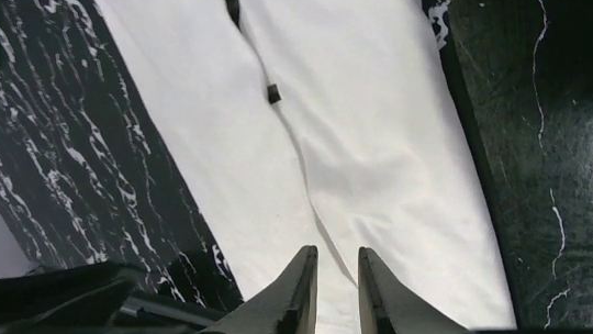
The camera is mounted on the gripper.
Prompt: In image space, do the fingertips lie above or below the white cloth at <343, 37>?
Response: Below.

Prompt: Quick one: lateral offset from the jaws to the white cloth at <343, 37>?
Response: Right 0.3 cm.

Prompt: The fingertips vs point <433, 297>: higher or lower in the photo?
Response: Higher.

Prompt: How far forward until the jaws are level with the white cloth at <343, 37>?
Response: 13.3 cm.

